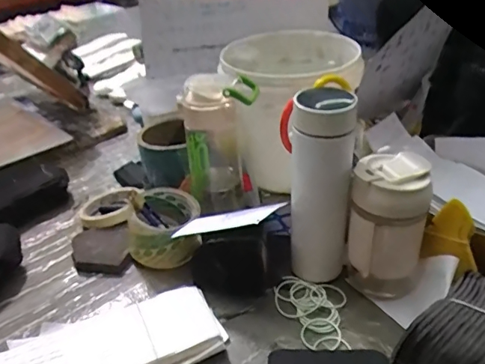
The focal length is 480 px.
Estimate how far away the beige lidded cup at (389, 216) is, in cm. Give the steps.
Edge pixels: (399, 152), (378, 297)
Physical span ≈ 16.4 cm
Span in the image = √((399 − 378)² + (297 − 152)²) = 147 px
Depth = focal length × physical span / span in the image = 480 × 16.4 / 147 = 53.6 cm
